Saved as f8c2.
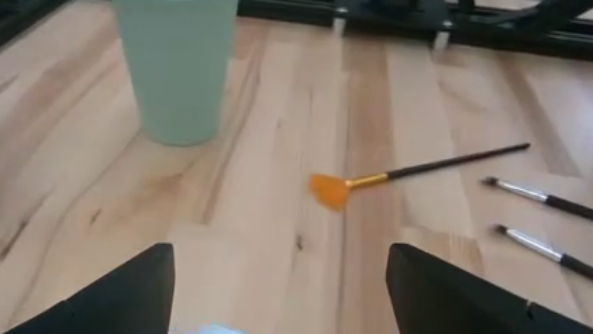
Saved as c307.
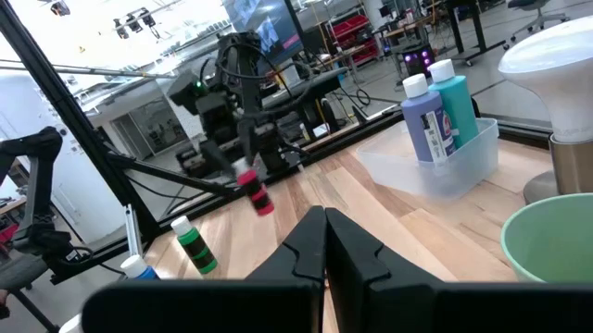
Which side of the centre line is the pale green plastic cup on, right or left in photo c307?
Right

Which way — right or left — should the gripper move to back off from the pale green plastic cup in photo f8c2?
Right

